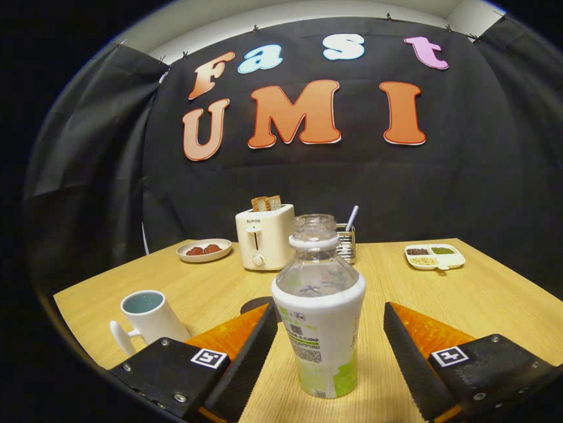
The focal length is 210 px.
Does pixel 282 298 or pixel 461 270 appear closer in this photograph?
pixel 282 298

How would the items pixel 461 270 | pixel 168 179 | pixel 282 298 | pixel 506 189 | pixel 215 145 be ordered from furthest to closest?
pixel 168 179, pixel 215 145, pixel 506 189, pixel 461 270, pixel 282 298

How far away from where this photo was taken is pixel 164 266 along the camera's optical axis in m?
0.554

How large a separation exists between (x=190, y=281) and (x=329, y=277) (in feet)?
1.448

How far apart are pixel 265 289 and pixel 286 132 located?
57.8 centimetres

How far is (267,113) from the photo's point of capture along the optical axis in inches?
28.38

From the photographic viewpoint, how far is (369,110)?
60.3 cm

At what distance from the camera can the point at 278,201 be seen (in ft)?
1.991

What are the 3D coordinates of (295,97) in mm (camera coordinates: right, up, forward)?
(24, 479, 682)

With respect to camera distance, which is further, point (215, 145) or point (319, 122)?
point (215, 145)

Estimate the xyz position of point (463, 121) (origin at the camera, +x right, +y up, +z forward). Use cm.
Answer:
(61.8, 39.3, 48.7)

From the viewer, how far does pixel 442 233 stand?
23.10 inches

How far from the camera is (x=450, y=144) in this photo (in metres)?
0.526

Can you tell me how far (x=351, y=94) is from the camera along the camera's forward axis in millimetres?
613

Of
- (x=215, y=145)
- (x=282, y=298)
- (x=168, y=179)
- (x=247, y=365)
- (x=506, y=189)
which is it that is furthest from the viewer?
(x=168, y=179)

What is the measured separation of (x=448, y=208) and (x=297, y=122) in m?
0.633

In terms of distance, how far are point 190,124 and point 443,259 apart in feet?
3.752

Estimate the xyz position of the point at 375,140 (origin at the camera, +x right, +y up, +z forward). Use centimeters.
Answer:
(29.3, 27.2, 61.4)

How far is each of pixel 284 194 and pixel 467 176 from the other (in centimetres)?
66.0

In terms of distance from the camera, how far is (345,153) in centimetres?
65.2

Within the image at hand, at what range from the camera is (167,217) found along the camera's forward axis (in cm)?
100.2

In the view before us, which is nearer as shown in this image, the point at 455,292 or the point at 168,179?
the point at 455,292

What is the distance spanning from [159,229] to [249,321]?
1.116 m
